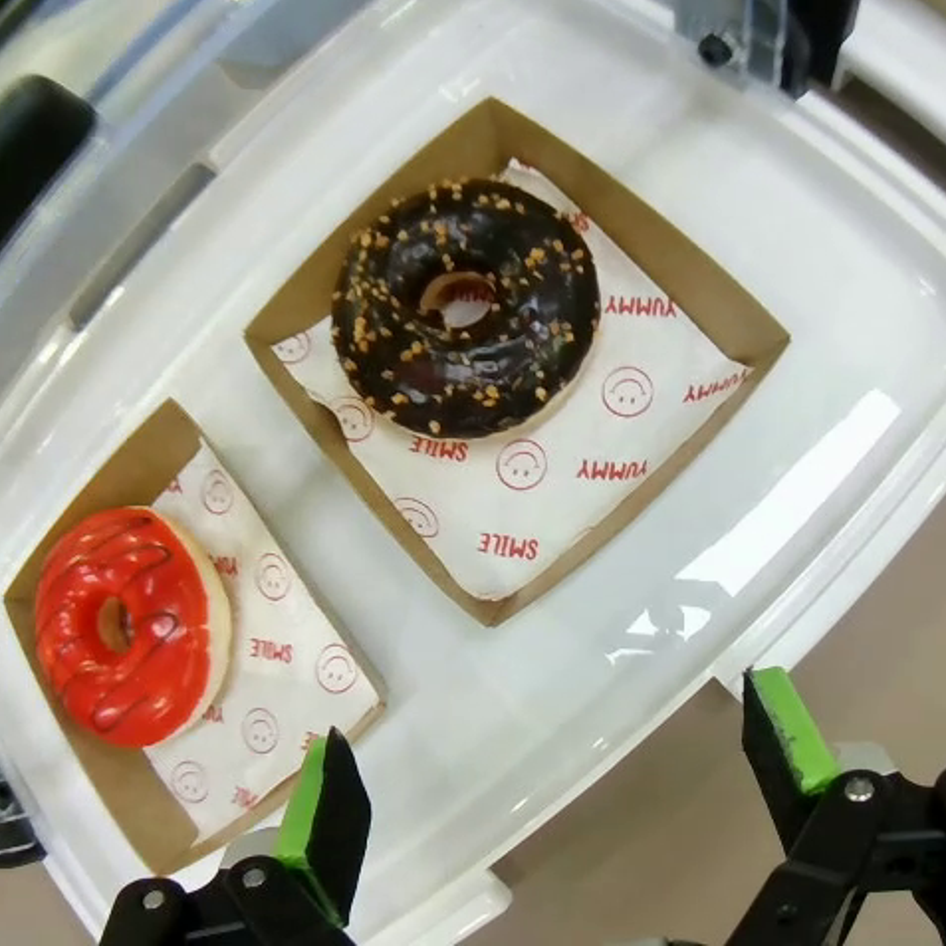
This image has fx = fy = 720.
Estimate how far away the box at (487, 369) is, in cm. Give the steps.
Physical size: about 13.8 cm
Edges: (361, 496), (650, 207)
Size in the image = sqrt((650 - 361)^2 + (496 - 207)^2) = 409 px
Distance = focal length * physical size / size in the image = 720 * 13.8 / 409 = 24.3 cm
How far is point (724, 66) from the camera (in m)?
0.228
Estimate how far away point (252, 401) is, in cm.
27.2
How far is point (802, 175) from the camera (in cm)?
23.1
